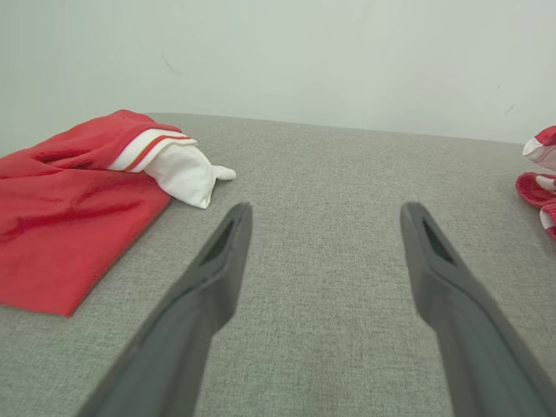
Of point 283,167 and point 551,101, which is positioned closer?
point 283,167

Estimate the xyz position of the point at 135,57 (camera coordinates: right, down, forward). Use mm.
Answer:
(-223, -238, 593)

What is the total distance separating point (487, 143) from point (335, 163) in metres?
0.21

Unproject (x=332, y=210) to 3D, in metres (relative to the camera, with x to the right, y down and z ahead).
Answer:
(0.041, 0.002, 0.283)

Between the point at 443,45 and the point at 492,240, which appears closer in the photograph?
the point at 492,240

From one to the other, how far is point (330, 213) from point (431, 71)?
0.40 metres

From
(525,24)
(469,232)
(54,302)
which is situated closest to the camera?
(54,302)

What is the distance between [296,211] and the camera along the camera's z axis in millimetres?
283

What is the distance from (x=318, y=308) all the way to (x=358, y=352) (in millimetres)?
32

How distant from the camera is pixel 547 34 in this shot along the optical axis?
1.645ft

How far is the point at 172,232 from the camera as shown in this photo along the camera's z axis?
0.875 ft

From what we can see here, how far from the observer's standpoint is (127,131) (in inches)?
9.78

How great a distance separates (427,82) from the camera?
56.1 centimetres

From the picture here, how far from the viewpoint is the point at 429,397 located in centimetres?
17.7

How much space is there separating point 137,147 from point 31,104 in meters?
0.54

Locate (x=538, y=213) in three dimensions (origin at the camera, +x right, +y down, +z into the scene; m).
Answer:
(0.211, 0.005, 0.283)

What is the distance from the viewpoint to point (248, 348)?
0.20 meters

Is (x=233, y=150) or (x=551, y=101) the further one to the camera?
(x=551, y=101)

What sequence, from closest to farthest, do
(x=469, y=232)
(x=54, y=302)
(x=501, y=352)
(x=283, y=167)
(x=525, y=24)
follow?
(x=501, y=352), (x=54, y=302), (x=469, y=232), (x=283, y=167), (x=525, y=24)

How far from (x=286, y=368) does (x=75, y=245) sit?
0.14 meters

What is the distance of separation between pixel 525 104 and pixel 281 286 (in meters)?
0.57

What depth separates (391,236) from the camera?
26.0 centimetres

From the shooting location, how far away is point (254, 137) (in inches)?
15.73
